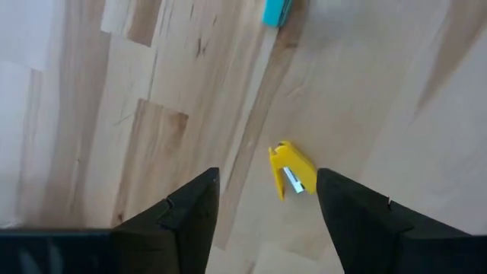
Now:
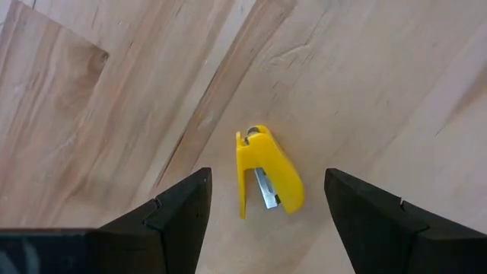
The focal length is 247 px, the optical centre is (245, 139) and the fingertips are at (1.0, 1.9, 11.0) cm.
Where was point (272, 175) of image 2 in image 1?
[295, 171]
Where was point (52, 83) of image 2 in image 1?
[161, 139]
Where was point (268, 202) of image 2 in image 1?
[296, 188]
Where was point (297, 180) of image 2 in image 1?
[312, 172]
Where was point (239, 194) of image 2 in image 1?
[276, 185]
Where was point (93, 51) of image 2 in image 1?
[180, 116]
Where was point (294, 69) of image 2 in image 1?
[298, 101]
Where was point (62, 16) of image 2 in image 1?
[162, 101]
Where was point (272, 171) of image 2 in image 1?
[295, 168]
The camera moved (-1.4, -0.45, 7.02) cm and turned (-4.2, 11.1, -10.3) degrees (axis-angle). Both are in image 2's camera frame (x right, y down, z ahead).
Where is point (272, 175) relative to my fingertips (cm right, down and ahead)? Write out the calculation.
Same point in image 1: (295, 171)
Lens distortion: small
Corrected for the turn = (295, 171) rotated by (4.2, -11.1, 10.3) degrees = (242, 156)
Parallax in x = 242 - 272 = -30 px
Pixels from centre = 242 - 245 = -3 px
Depth = (focal length * move right - pixels from centre * move ahead) / parallax = (247 * (-1.4) - (-3) * 7.02) / (-30) = (-345.8 - (-21.06)) / (-30) = -324.74 / (-30) = 10.8 cm
Right of the camera = (x - centre x) * depth / focal length = (272 - 245) * 10.8 / 247 = 1.2 cm
Down from the camera = (y - centre y) * depth / focal length = (175 - 139) * 10.8 / 247 = 1.6 cm
Offset = (right, down, depth) - fingertips = (1.2, 1.6, 10.8) - (1.0, 1.9, 11.0) = (0.2, -0.3, -0.2) cm
Between the fingers? yes
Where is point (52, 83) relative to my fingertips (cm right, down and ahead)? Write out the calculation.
Same point in image 1: (161, 139)
Lens distortion: small
Corrected for the turn = (161, 139) rotated by (4.2, -11.1, 10.3) degrees = (106, 99)
Parallax in x = 106 - 52 = 54 px
Pixels from centre = 106 - 245 = -139 px
Depth = (focal length * move right - pixels from centre * move ahead) / parallax = (247 * (-1.4) - (-139) * 7.02) / 54 = (-345.8 - (-975.78)) / 54 = 629.98 / 54 = 11.7 cm
Right of the camera: about -9.3 cm
Down from the camera: about -2.7 cm
Offset = (right, down, depth) - fingertips = (-9.3, -2.7, 11.7) - (1.0, 1.9, 11.0) = (-10.3, -4.6, 0.7) cm
Between the fingers? no
